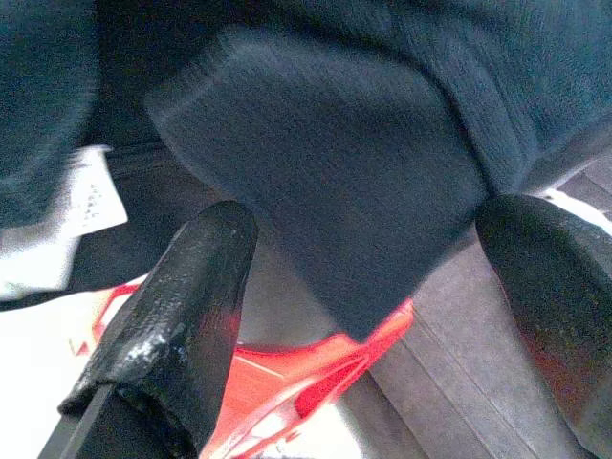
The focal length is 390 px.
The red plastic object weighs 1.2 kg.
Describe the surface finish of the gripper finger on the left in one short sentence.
The left gripper finger has a shiny black surface with a wrinkled, uneven texture.
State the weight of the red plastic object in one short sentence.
The red plastic object weighs 1.2 kg.
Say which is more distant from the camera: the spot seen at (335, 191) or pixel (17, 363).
pixel (17, 363)
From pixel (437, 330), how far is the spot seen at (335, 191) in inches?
19.2
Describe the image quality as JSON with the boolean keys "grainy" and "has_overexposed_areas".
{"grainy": true, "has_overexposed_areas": true}
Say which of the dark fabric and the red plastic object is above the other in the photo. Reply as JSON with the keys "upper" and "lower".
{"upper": "dark fabric", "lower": "red plastic object"}
